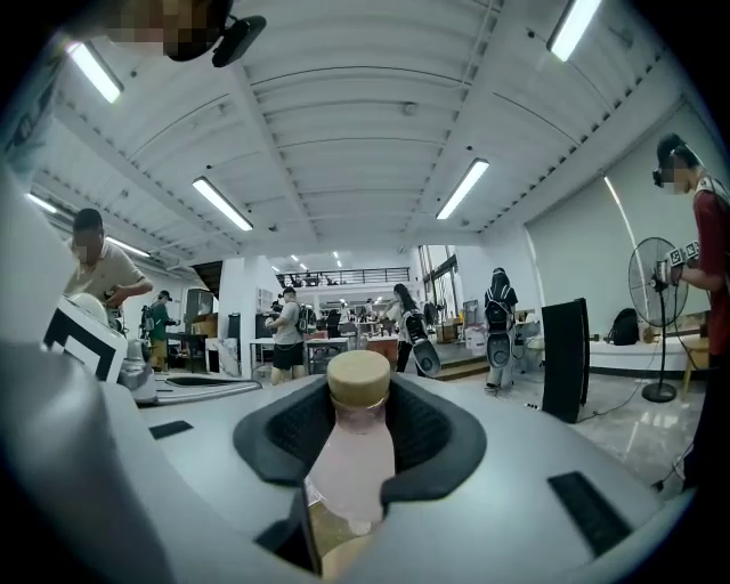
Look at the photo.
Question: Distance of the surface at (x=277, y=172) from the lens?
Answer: About 160.9cm.

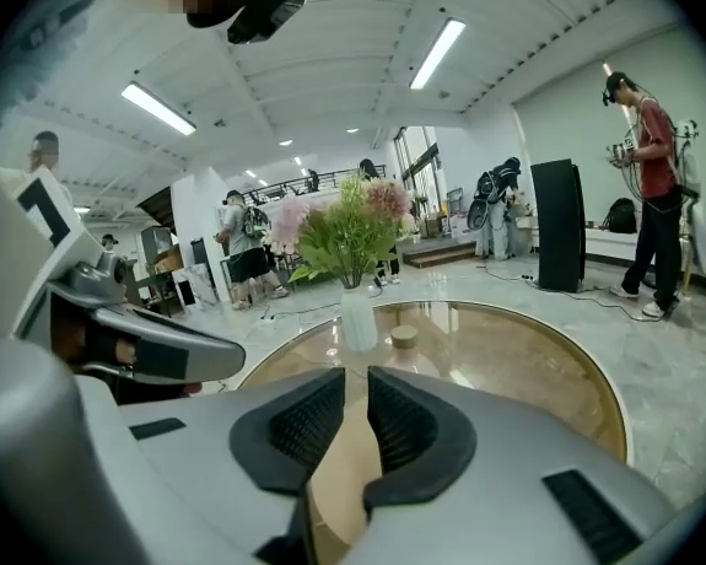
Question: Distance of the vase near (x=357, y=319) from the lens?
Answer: About 32.5cm.

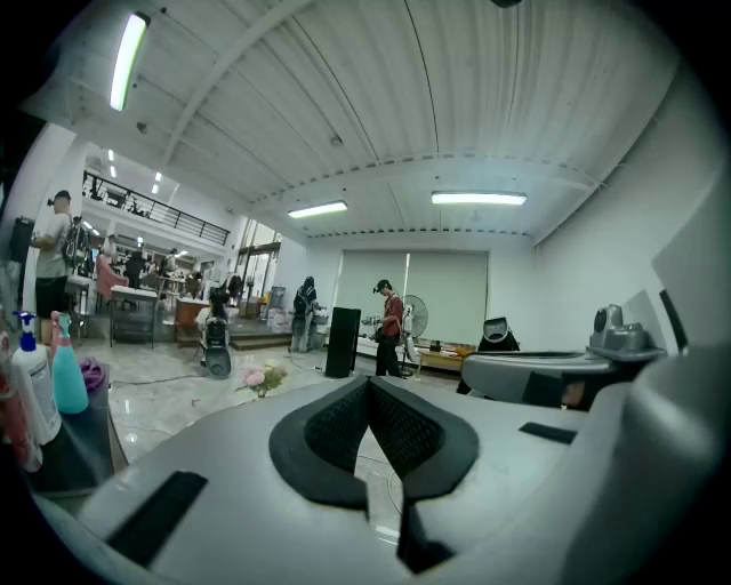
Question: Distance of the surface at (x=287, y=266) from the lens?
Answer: About 485.0cm.

